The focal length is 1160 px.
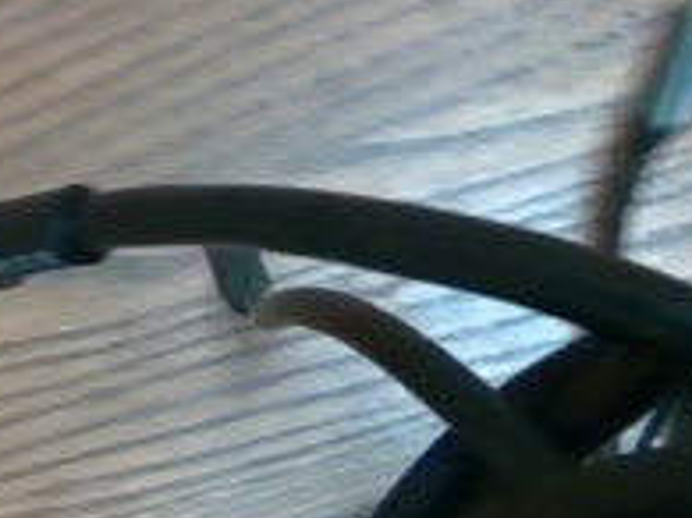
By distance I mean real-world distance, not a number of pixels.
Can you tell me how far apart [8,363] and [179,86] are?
0.069 metres

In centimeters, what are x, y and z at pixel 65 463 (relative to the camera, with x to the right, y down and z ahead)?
(-5.7, 4.2, 23.4)

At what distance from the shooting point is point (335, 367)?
23.5cm

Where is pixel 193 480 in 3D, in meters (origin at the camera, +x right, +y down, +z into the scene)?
(-0.031, 0.045, 0.231)

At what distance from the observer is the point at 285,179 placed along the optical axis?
0.245 meters

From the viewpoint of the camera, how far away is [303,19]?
0.833 ft

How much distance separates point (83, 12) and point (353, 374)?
0.100 metres

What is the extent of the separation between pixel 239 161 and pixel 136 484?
71 millimetres

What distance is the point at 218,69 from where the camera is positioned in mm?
252

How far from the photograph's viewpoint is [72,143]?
25.0 centimetres

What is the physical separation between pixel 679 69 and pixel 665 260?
0.137 feet

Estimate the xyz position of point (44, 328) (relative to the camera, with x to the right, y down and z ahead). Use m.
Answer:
(-0.063, 0.015, 0.241)

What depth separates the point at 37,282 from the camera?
0.243 meters

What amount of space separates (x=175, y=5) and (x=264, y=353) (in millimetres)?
80

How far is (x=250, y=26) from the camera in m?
0.254

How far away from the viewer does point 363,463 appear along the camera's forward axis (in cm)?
23.0

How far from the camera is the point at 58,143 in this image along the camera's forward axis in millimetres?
250
